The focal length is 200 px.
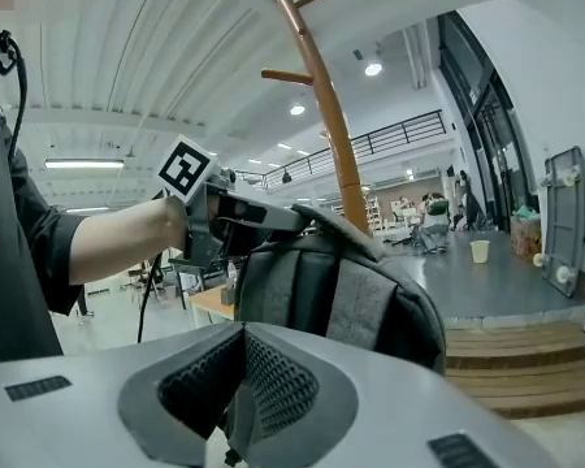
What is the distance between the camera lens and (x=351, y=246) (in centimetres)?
15.0

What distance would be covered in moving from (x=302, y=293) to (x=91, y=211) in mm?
5823

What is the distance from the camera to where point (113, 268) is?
7.73 inches

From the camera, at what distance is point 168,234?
0.21m

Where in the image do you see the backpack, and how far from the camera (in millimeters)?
[336, 287], 142 millimeters

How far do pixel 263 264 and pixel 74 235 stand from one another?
9.84 inches

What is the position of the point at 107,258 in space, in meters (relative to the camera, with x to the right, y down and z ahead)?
(-0.234, 0.032, 0.182)

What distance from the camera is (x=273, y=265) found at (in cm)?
19.0

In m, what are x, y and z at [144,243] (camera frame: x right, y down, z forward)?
(-0.188, 0.013, 0.207)

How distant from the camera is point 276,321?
0.550 feet

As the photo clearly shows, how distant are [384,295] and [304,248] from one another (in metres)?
0.08

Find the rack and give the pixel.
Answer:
[325,100]

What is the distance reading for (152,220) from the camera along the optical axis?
20.6 cm

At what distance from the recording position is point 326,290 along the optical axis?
150mm

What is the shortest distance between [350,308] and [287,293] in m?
0.06

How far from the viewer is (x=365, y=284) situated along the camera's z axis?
128mm
